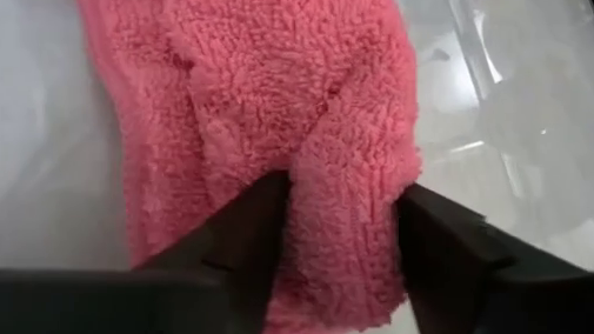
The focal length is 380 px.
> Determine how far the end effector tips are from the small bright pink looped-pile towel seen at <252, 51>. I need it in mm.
About 47 mm straight-line.
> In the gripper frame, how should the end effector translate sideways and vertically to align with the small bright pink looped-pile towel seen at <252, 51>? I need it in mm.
It's 22 mm left and 41 mm up.
